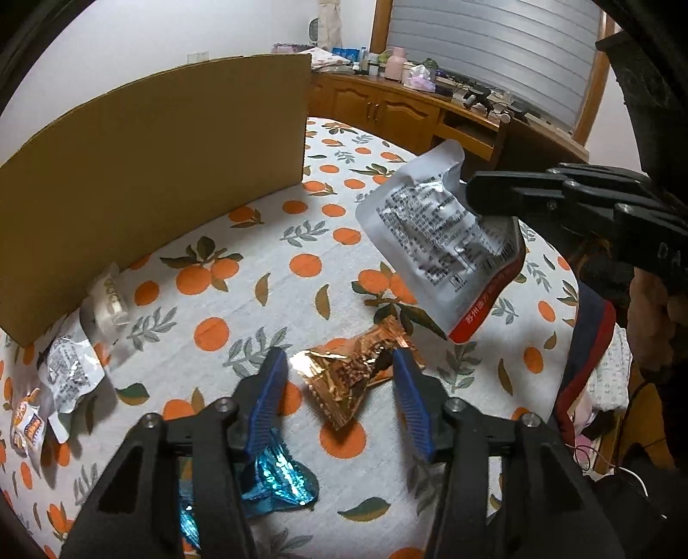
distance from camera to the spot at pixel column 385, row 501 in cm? 8.7 cm
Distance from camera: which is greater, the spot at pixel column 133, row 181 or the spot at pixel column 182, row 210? the spot at pixel column 182, row 210
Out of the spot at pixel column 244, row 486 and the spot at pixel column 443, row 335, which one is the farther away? the spot at pixel column 443, row 335
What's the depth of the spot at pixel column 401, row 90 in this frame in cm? 104.3 cm
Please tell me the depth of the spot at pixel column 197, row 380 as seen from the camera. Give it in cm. 11.2 cm
